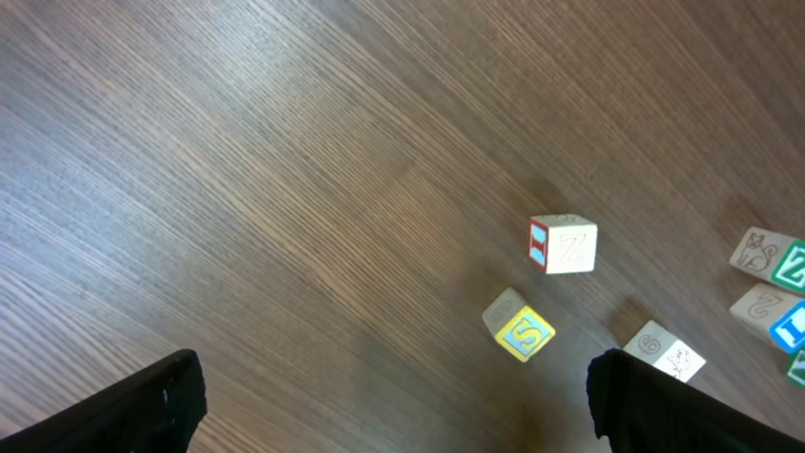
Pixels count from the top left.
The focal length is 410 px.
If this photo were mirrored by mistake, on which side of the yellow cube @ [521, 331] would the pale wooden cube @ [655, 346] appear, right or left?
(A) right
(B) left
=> B
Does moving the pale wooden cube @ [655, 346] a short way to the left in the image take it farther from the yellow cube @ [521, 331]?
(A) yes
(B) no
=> B
